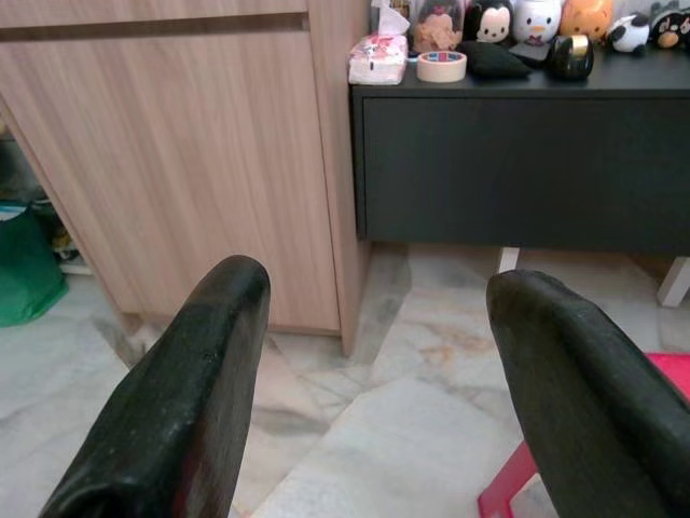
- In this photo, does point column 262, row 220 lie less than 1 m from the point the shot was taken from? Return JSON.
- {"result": true}
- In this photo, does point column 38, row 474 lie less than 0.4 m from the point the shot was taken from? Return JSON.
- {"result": false}
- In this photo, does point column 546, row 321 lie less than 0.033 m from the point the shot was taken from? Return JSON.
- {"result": false}
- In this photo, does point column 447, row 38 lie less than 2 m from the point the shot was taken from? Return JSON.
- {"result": true}
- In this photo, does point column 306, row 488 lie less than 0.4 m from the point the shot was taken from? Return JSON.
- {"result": false}
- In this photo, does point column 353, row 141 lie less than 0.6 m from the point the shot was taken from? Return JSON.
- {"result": false}
